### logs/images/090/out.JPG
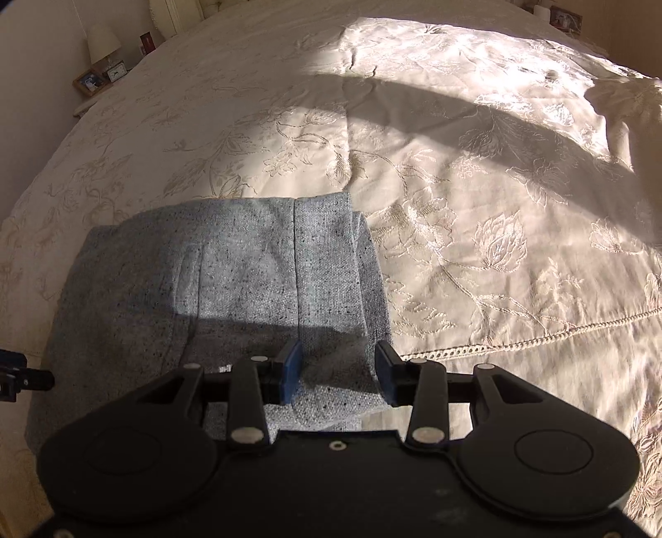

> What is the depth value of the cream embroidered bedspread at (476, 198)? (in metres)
0.255
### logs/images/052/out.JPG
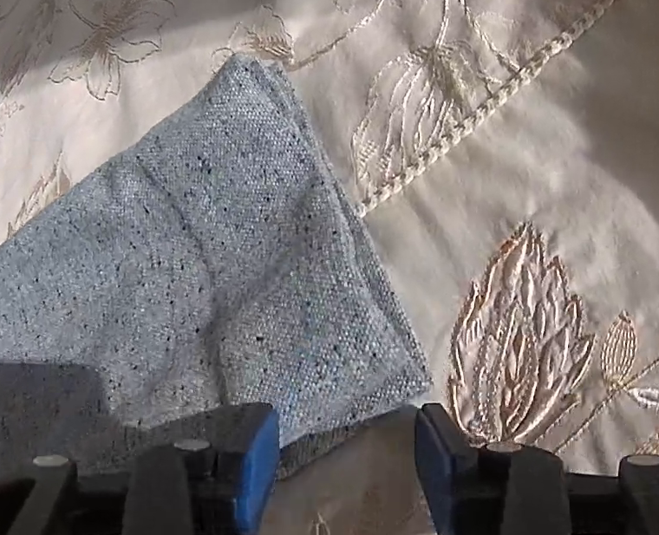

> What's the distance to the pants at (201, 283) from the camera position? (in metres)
0.209
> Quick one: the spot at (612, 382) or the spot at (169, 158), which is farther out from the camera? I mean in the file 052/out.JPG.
spot at (169, 158)
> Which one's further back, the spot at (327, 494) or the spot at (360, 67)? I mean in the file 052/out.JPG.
spot at (360, 67)
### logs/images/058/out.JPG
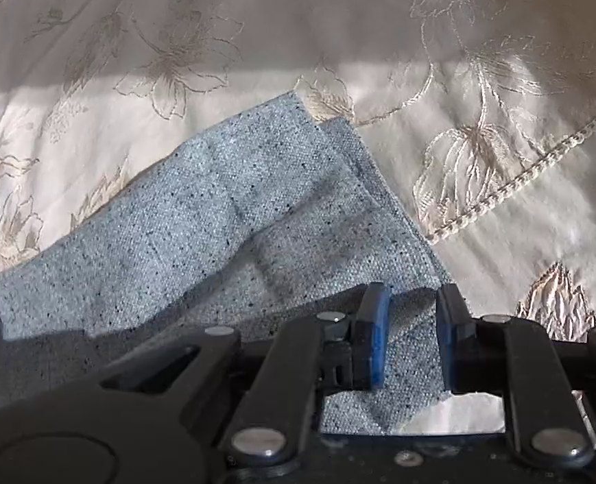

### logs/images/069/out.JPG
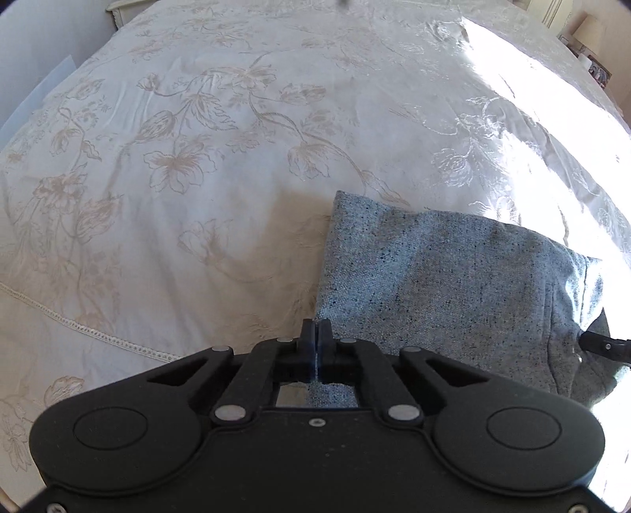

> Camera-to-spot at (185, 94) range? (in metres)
0.285
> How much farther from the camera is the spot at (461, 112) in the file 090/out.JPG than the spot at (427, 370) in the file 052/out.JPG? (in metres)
0.166
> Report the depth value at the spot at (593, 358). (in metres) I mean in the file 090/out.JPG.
0.166
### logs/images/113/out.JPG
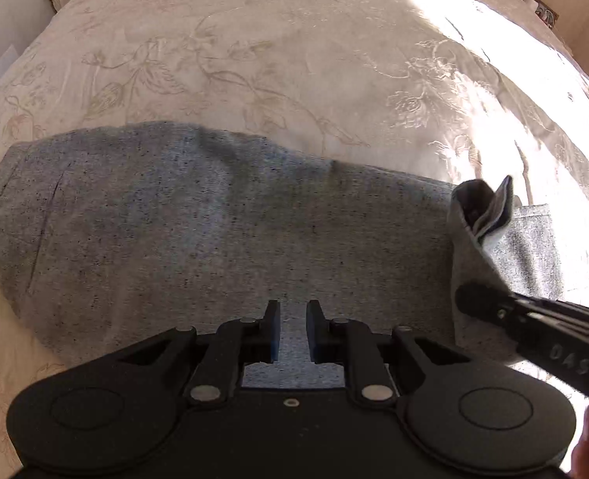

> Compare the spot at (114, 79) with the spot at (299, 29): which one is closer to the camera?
spot at (114, 79)
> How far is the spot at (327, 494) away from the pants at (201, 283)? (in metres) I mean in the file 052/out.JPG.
0.081
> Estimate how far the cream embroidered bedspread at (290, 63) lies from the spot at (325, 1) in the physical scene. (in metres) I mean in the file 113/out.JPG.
0.212
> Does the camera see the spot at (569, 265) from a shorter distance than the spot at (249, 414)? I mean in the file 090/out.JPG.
nope
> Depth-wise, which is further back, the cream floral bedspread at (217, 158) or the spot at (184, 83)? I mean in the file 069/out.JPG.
spot at (184, 83)
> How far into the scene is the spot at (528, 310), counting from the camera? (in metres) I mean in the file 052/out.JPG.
0.154
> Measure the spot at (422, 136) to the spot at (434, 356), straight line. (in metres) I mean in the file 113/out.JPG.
0.252
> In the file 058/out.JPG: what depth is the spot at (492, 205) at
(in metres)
0.192
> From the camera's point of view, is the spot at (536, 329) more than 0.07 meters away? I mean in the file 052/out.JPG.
yep
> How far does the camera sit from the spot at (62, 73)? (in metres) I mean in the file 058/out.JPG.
0.306
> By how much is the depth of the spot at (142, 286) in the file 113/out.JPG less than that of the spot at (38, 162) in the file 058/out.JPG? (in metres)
0.099
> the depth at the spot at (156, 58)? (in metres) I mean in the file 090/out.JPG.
0.836
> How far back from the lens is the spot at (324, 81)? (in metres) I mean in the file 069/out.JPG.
0.319
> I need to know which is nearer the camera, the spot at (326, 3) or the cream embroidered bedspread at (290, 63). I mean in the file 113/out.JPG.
cream embroidered bedspread at (290, 63)
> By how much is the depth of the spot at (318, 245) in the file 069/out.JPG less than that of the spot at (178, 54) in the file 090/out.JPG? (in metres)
0.532
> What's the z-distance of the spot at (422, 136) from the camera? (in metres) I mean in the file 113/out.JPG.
0.267
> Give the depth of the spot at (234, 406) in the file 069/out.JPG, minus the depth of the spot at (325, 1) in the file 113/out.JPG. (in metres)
-0.290
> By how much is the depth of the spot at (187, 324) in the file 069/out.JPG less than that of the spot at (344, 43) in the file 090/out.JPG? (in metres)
0.371
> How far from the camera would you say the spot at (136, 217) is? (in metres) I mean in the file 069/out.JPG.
0.215
